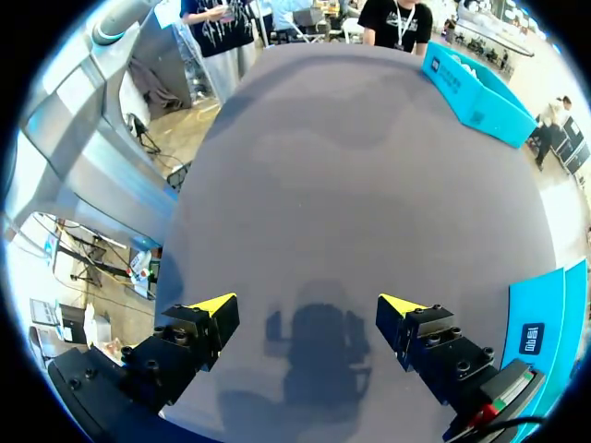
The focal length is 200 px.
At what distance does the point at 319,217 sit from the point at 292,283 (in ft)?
0.33

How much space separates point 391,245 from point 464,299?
0.16m

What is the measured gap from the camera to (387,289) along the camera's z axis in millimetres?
234

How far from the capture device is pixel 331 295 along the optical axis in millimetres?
239

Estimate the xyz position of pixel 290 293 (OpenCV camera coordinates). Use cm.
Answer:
(-2.4, 8.7, 24.4)

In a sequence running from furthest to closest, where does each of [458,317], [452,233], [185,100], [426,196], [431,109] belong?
[185,100]
[431,109]
[426,196]
[452,233]
[458,317]

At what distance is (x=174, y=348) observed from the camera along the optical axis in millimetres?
50

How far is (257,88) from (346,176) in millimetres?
399

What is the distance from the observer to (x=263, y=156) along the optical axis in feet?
1.08

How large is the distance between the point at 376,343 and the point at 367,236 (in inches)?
5.86

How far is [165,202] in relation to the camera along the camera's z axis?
55.5 centimetres

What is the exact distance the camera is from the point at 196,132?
155.3 centimetres

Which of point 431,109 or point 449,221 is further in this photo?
point 431,109

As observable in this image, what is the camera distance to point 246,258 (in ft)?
0.87

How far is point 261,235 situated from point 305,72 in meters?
0.51

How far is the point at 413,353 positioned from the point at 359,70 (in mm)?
668

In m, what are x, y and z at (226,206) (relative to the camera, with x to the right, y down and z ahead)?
(-0.135, -0.034, 0.299)

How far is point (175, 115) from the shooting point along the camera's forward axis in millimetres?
1798

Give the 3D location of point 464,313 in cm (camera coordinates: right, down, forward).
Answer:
(24.0, 13.2, 20.3)

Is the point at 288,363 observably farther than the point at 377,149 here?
No

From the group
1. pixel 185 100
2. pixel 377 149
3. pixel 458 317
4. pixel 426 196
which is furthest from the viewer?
pixel 185 100

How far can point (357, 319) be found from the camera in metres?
0.22

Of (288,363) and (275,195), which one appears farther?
(275,195)
